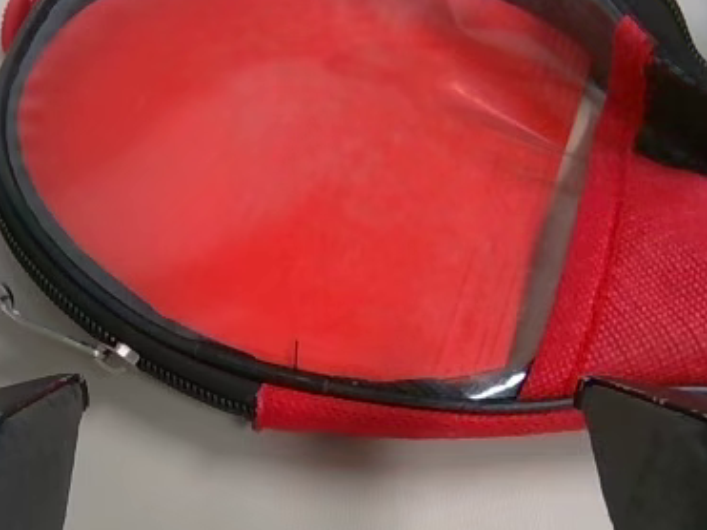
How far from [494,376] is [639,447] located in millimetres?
67

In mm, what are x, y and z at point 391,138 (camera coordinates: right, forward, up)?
(9, 201, 32)

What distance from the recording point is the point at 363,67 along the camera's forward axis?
211 mm

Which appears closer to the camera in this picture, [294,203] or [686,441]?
[686,441]

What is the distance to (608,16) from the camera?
0.718 ft

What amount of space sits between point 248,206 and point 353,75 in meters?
0.055

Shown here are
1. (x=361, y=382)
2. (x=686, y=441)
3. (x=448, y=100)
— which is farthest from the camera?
(x=448, y=100)

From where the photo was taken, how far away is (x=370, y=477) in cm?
16.3

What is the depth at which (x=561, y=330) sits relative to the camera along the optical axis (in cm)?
16.2

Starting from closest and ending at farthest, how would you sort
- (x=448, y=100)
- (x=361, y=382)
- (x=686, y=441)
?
(x=686, y=441) < (x=361, y=382) < (x=448, y=100)

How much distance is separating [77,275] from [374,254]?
6.7 cm

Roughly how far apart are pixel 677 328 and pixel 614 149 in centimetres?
5.6

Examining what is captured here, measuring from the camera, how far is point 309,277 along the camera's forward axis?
0.554 ft

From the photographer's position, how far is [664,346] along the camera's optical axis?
16.4 centimetres

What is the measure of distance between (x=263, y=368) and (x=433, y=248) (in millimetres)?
56

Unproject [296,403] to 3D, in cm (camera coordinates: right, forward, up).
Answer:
(-1.1, 14.5, -2.7)

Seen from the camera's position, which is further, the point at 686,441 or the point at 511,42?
the point at 511,42

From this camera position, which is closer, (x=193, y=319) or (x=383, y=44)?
(x=193, y=319)

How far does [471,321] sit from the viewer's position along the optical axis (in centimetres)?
16.8

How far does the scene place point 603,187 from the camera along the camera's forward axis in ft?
0.622

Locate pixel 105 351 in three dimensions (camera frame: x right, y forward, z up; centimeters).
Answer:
(-5.4, 16.0, -1.9)

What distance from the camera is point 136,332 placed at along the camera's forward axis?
149mm

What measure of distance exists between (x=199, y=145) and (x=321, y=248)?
3.8 centimetres
